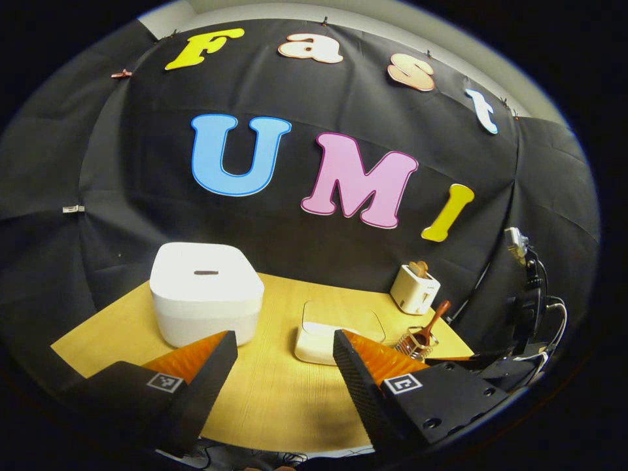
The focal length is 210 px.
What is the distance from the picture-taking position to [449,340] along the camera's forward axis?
0.57 meters

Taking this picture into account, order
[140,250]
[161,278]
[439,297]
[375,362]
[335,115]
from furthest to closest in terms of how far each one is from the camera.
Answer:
[439,297] → [140,250] → [335,115] → [161,278] → [375,362]

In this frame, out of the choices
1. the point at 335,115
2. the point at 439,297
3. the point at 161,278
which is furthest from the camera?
the point at 439,297

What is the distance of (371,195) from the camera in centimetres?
67.9

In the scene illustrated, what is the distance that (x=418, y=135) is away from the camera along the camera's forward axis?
58.7 cm

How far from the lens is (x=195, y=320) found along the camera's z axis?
11.84 inches

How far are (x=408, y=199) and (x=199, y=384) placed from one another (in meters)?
0.77

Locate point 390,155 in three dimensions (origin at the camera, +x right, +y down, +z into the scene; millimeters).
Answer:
(257, -297, 614)

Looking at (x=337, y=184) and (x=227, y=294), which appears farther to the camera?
(x=337, y=184)

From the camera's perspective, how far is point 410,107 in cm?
54.6

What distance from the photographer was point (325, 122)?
1.861 ft

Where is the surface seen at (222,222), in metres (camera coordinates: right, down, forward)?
(-0.324, -0.054, 0.692)

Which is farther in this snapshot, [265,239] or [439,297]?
[439,297]

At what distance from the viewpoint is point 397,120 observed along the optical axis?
56.7 centimetres

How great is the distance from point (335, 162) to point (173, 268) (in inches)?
21.90

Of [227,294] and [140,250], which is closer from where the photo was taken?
[227,294]

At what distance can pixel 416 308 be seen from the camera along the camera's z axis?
2.419 feet

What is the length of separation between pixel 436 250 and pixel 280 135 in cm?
76.7

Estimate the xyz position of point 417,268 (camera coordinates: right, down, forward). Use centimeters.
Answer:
(42.8, 14.7, 77.6)

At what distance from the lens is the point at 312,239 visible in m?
0.75

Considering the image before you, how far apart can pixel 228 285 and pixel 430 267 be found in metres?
0.81

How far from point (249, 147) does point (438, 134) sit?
668 millimetres

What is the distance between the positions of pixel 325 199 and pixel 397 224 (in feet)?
0.94
